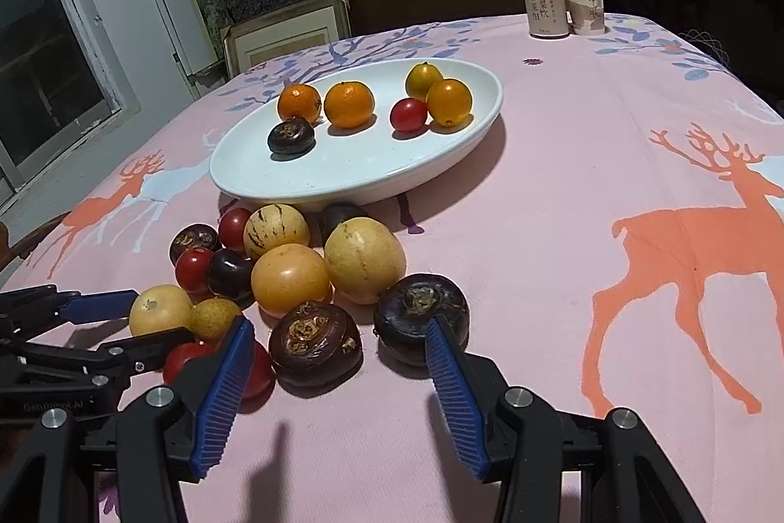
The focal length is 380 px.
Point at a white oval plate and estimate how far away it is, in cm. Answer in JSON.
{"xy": [382, 159], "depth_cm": 28.7}
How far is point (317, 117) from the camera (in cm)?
37.4
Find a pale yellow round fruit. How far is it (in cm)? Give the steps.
Position in the image: (364, 256)
Endpoints: (333, 284), (390, 232)
Apparent span = √((390 - 333)² + (284 - 232)²) = 77 px
True span ≈ 3.6 cm
Depth = focal length × true span / apparent span = 380 × 3.6 / 77 = 17.8 cm
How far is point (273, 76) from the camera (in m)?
0.654
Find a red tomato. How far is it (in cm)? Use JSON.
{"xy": [409, 114], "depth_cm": 29.1}
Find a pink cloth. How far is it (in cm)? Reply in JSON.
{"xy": [344, 499], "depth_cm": 11.4}
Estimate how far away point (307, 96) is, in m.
0.359
